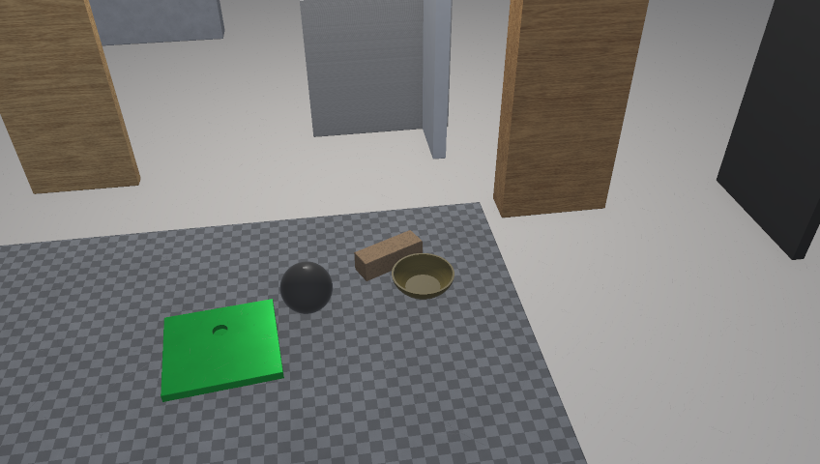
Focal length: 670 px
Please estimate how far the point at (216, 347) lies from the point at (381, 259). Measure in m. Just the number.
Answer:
0.242
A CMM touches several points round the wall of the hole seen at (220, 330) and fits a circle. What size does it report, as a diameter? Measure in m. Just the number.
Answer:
0.019
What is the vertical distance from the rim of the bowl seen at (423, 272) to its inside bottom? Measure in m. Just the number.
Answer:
0.023
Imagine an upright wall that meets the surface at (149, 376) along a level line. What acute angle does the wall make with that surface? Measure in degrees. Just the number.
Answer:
90
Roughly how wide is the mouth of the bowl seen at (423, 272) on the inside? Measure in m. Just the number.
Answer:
0.077
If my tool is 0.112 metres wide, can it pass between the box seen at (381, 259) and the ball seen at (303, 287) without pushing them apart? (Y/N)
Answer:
N.
